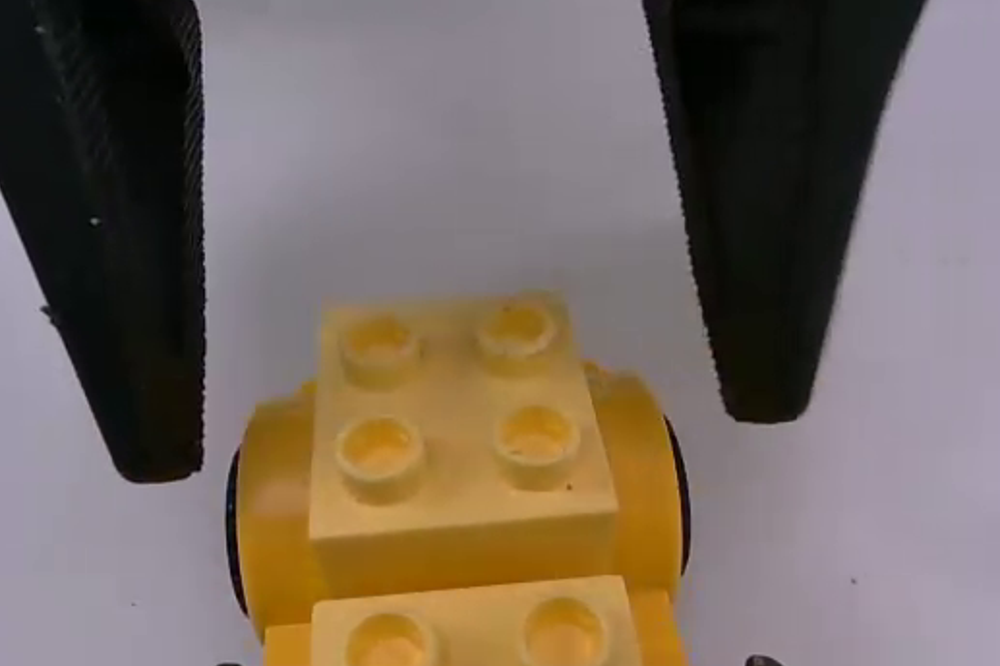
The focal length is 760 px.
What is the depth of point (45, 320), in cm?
16.0
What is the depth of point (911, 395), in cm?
14.1
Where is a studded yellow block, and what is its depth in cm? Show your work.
Position in the image: (459, 459)
Endpoints: (311, 455), (598, 429)
Apparent size = √((598 - 311)² + (455 - 429)²) = 288 px
Physical size ≈ 3.2 cm
Distance from the camera = focal length × physical size / apparent size = 760 × 3.2 / 288 = 8.4 cm
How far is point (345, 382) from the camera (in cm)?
9.0
